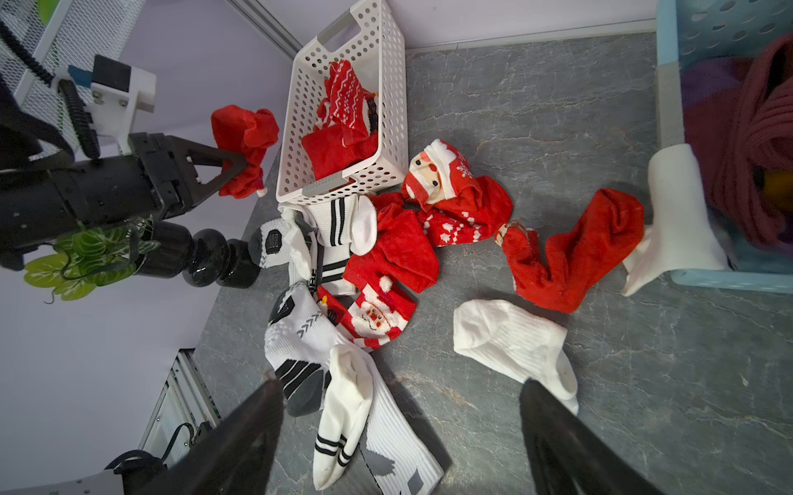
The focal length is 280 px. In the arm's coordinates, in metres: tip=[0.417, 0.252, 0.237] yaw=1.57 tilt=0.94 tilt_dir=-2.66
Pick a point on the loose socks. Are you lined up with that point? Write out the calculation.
Loose socks: at (387, 248)
Going straight down, the gripper lands at: (516, 365)
Error right in the picture ≈ -0.138 m
Error up in the picture ≈ 0.124 m
Picture right, in the arm's axes = (cos(yaw), sin(yaw)) = (cos(1.57), sin(1.57)) = (0.001, 1.000)
Picture up, in the arm's axes = (-sin(yaw), cos(yaw)) = (-1.000, 0.001)
Move = error right × picture right + error up × picture up = -0.138 × (0.001, 1.000) + 0.124 × (-1.000, 0.001) = (-0.124, -0.138) m
Goal = tip + move = (0.417, 0.252) + (-0.124, -0.138) = (0.293, 0.114) m
Length of the move = √((-0.124)² + (-0.138)²) = 0.186 m
Lined up (within 0.02 m)? 0.186 ≥ 0.02, so no
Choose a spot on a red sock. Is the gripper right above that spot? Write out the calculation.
Red sock: at (245, 128)
Going straight down, the gripper lands at: (516, 365)
Error right in the picture ≈ -0.221 m
Error up in the picture ≈ 0.222 m
Picture right, in the arm's axes = (cos(yaw), sin(yaw)) = (cos(1.57), sin(1.57)) = (0.001, 1.000)
Picture up, in the arm's axes = (-sin(yaw), cos(yaw)) = (-1.000, 0.001)
Move = error right × picture right + error up × picture up = -0.221 × (0.001, 1.000) + 0.222 × (-1.000, 0.001) = (-0.222, -0.221) m
Goal = tip + move = (0.417, 0.252) + (-0.222, -0.221) = (0.195, 0.031) m
Length of the move = √((-0.222)² + (-0.221)²) = 0.313 m
Lined up (within 0.02 m)? 0.313 ≥ 0.02, so no
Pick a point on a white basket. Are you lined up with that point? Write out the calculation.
White basket: at (396, 128)
Going straight down, the gripper lands at: (516, 365)
Error right in the picture ≈ -0.122 m
Error up in the picture ≈ 0.285 m
Picture right, in the arm's axes = (cos(yaw), sin(yaw)) = (cos(1.57), sin(1.57)) = (0.001, 1.000)
Picture up, in the arm's axes = (-sin(yaw), cos(yaw)) = (-1.000, 0.001)
Move = error right × picture right + error up × picture up = -0.122 × (0.001, 1.000) + 0.285 × (-1.000, 0.001) = (-0.285, -0.122) m
Goal = tip + move = (0.417, 0.252) + (-0.285, -0.122) = (0.132, 0.130) m
Length of the move = √((-0.285)² + (-0.122)²) = 0.310 m
Lined up (within 0.02 m)? 0.310 ≥ 0.02, so no
